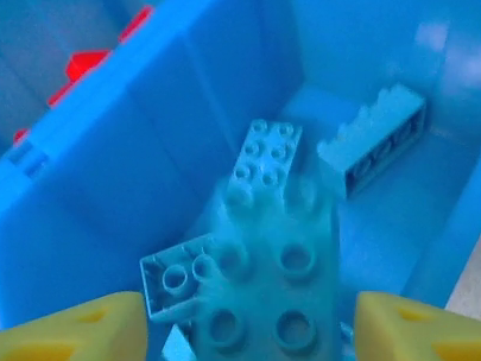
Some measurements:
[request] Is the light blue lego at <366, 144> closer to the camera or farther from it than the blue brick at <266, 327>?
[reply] Farther.
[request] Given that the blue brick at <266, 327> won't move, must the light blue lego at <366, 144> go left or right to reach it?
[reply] Left.
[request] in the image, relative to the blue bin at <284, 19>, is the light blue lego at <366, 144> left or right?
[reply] Right.
